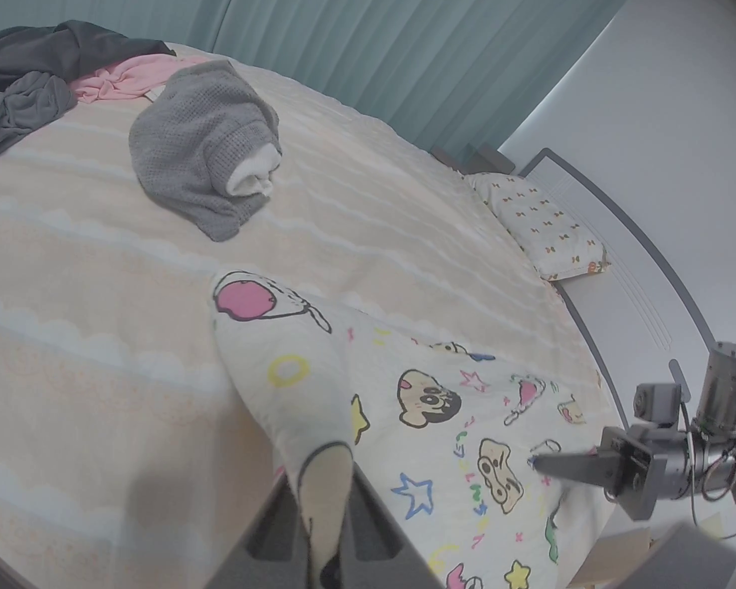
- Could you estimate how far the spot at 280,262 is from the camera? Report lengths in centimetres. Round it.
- 19cm
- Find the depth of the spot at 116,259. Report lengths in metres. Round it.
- 0.11m
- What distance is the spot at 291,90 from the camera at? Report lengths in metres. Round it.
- 0.68m
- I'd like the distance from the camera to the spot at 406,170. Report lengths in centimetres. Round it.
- 65cm
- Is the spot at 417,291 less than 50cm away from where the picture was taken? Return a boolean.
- true
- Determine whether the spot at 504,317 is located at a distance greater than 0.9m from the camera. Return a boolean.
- false
